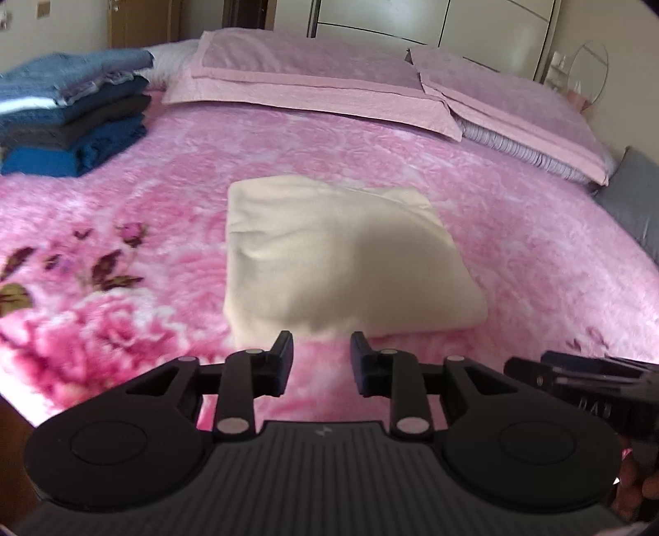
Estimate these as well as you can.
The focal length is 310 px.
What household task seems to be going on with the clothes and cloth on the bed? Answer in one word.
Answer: Folding
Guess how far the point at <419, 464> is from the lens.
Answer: 4.9cm.
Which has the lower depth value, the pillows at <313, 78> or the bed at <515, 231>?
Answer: The bed.
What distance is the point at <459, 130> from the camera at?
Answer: 64.4cm.
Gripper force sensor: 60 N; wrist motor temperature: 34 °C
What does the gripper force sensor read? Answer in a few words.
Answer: 60 N
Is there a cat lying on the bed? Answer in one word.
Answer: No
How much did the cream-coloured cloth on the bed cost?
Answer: Can't tell from the photo
